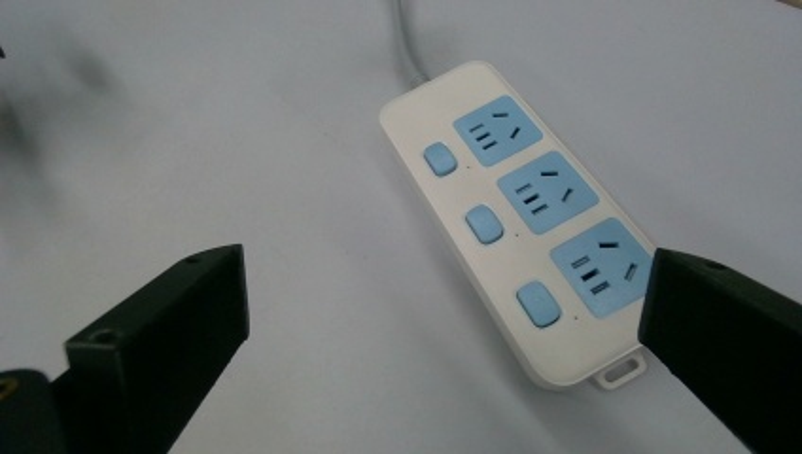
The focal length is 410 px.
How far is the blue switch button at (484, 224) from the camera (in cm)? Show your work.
Actual size ≈ 1.7 cm
Endpoints: (475, 209), (495, 241)
Apparent size = √((495 - 475)² + (241 - 209)²) = 38 px
Depth = focal length × actual size / apparent size = 410 × 1.7 / 38 = 18.3 cm
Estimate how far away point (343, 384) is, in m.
0.195
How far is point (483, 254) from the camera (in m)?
0.181
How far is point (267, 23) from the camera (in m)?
0.323
